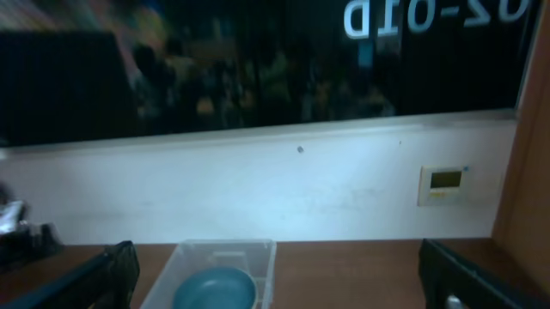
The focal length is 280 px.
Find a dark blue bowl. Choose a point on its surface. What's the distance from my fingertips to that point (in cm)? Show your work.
Where the fingertips would meet: at (271, 255), depth ≈ 9.5 cm
Dark blue bowl: at (220, 287), depth ≈ 73.4 cm
Forward = object depth − fingertip depth = 73.4 − 9.5 = 63.9 cm
Right of the fingertips ≈ -13.8 cm
Down from the fingertips ≈ 32.2 cm
Total distance = √(forward² + right² + down²) = √(63.9² + (-13.8)² + 32.2²) = 72.9 cm
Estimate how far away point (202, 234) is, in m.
0.957
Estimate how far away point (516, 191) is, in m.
0.717
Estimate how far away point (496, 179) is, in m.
0.741
